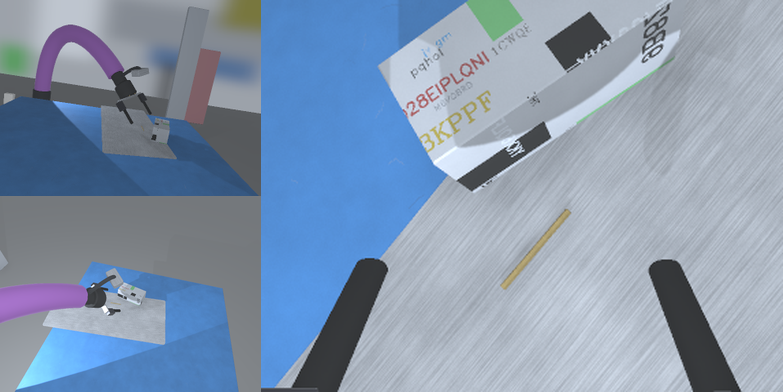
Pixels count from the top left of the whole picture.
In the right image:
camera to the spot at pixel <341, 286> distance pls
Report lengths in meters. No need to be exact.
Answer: 0.23 m.
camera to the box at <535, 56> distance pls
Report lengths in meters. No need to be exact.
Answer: 0.18 m.
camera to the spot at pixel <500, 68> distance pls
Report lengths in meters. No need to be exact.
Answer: 0.18 m.
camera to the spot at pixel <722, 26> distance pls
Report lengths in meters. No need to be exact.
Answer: 0.22 m.
